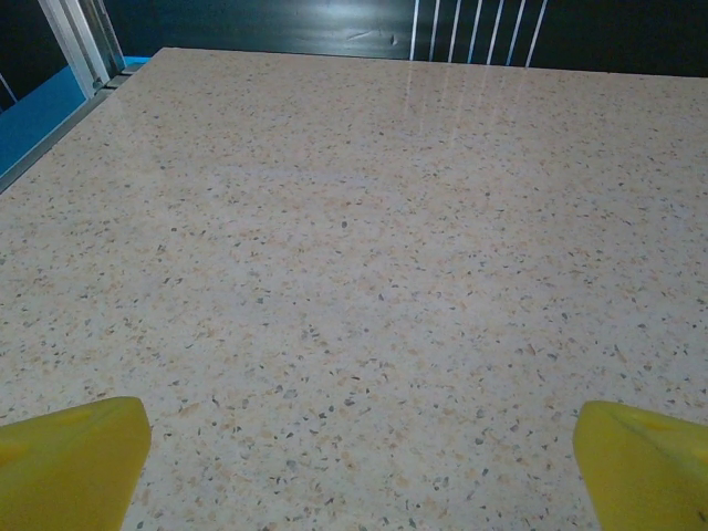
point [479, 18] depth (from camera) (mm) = 390
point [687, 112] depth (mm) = 351
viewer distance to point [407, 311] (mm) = 212
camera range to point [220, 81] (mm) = 387
